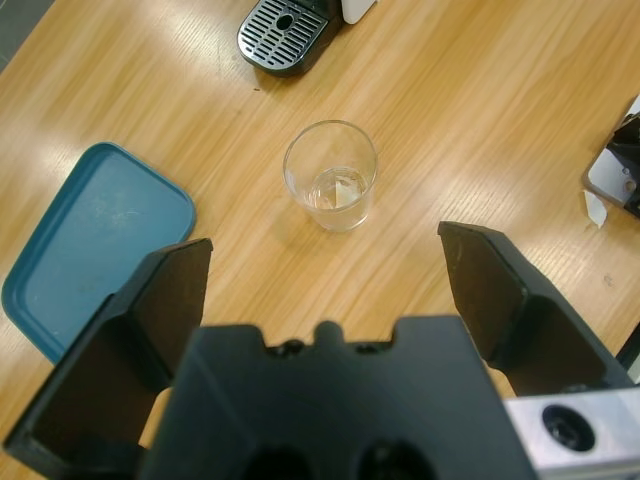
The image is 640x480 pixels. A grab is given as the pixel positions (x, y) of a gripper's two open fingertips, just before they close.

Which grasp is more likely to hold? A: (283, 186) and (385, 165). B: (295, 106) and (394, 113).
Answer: A

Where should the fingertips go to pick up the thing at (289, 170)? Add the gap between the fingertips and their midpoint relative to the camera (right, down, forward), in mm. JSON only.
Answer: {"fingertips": [[285, 195], [378, 148]], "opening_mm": 86, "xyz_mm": [4, -73, 248]}

